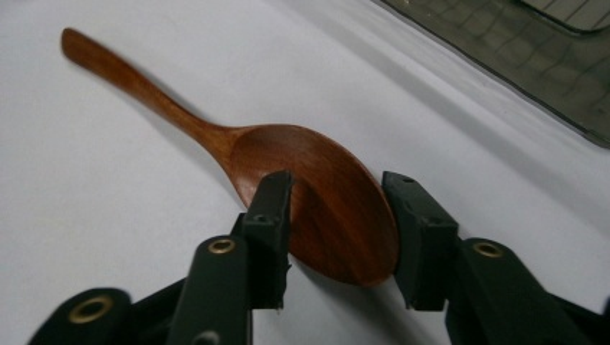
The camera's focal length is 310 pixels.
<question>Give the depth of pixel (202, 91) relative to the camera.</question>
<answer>5.7 inches</answer>
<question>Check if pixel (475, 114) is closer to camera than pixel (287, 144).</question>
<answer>no</answer>
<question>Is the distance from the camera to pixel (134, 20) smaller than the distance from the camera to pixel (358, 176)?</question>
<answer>no</answer>
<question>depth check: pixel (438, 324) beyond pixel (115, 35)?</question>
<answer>no</answer>
